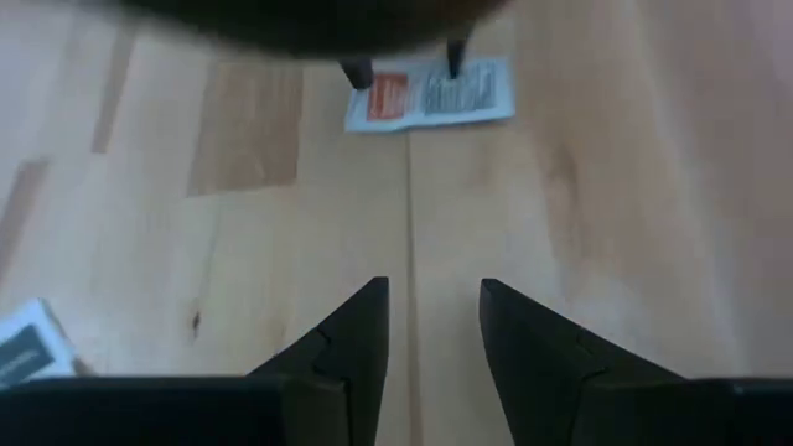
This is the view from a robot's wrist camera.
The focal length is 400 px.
Would the gripper still be short of the white packet seen at (x=414, y=98) after advancing 100 mm in the direction it points? Answer yes or no.
Answer: No
For a straight-on approach to the white packet seen at (x=414, y=98), what lateral and vertical repositioning does the gripper need first?
Answer: It needs 5 mm left and 47 mm up.
